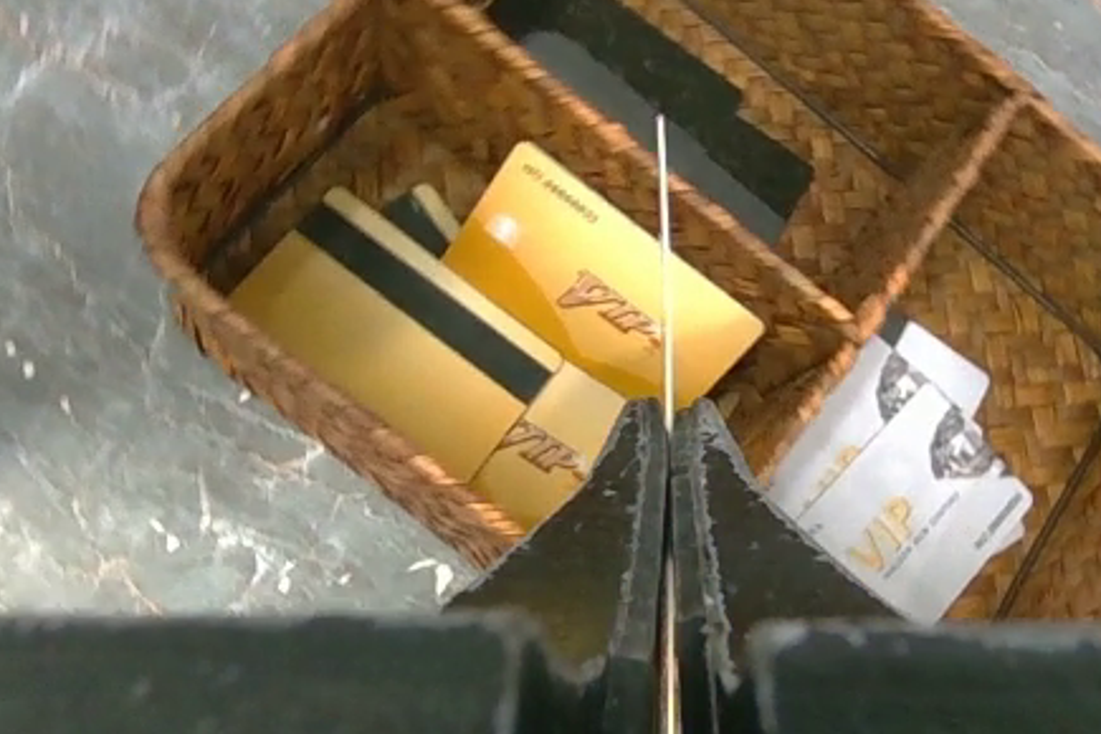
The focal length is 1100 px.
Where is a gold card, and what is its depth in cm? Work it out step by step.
Position in the image: (350, 294)
Edge pixels: (281, 243), (514, 421)
Size in the image = √((514 - 281)² + (421 - 243)²) = 293 px
Real size ≈ 8.4 cm
Depth = focal length × real size / size in the image = 1100 × 8.4 / 293 = 31.5 cm
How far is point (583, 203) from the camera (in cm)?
30.1
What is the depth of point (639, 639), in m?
0.072
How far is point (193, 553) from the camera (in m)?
0.292
